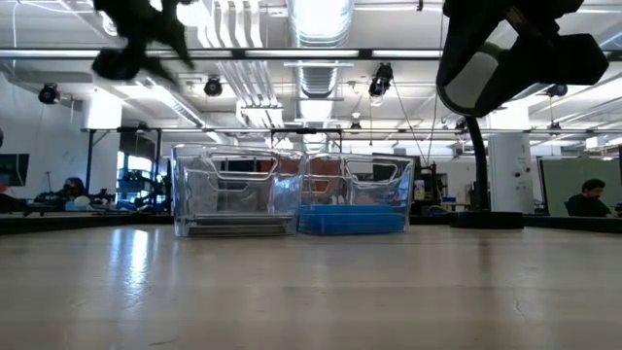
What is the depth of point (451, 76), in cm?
24.8
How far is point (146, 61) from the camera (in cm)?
46.1
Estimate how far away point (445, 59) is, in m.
0.255
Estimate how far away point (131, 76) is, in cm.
50.8
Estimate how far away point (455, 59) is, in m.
0.245
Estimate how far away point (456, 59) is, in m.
0.244
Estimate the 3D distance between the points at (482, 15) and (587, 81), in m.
0.131
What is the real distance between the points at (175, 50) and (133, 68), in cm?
6.8
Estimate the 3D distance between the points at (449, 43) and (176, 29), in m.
0.374
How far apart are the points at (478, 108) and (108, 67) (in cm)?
47.8
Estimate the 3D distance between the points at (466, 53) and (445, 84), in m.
0.025
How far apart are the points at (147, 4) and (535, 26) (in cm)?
49.3
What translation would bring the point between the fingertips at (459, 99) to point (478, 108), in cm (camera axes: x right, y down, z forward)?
2.0, 0.6, 0.8
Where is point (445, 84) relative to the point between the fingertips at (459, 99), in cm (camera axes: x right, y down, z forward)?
-1.8, -0.9, -1.5
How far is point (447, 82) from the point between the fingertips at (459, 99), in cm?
2.5
